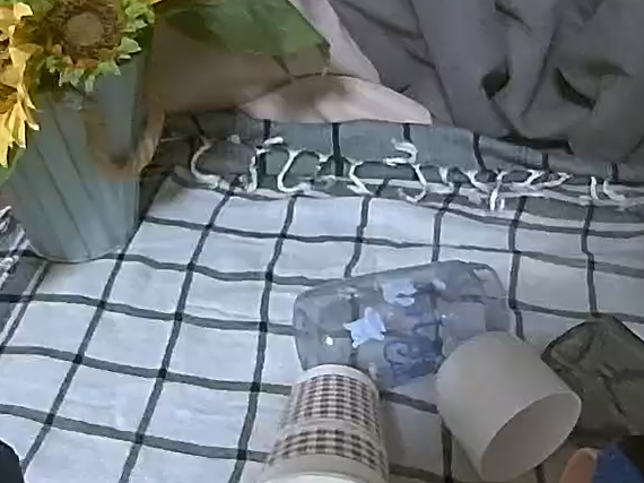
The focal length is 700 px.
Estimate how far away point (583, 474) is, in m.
0.33
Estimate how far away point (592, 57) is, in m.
0.49
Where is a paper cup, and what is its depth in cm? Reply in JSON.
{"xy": [506, 407], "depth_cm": 33.8}
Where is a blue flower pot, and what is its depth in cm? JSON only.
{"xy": [67, 193], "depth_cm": 47.2}
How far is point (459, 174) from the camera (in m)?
0.58
